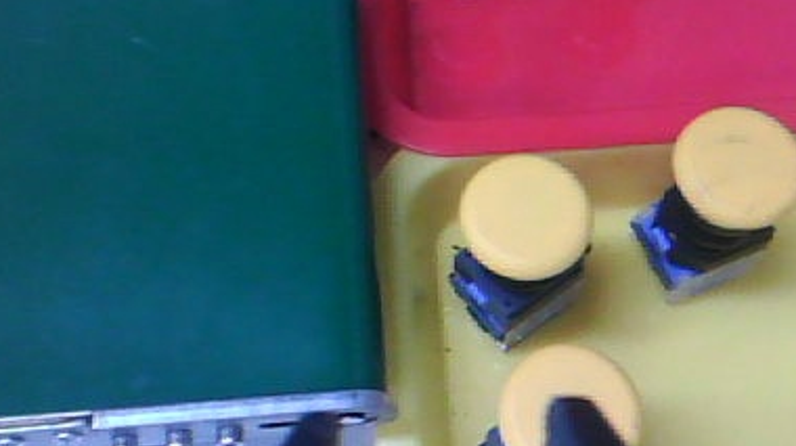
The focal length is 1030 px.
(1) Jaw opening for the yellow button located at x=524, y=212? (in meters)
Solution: 0.037 meters.
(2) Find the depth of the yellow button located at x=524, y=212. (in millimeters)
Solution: 291 millimeters.
